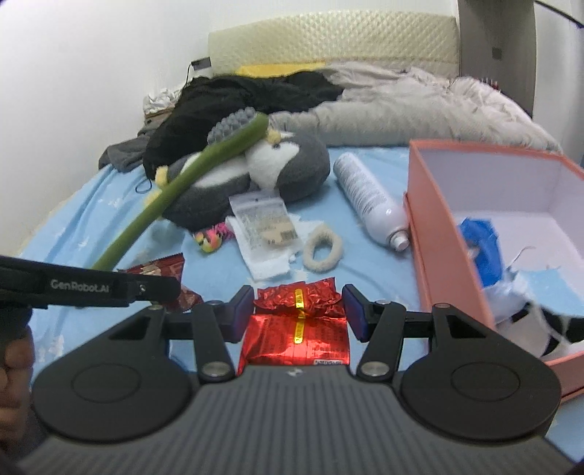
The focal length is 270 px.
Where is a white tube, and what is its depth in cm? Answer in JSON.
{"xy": [384, 218], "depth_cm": 33.2}
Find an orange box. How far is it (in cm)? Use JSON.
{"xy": [481, 185], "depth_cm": 35.2}
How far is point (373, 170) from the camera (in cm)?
52.0
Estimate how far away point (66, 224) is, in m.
0.504
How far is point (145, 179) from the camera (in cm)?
64.5
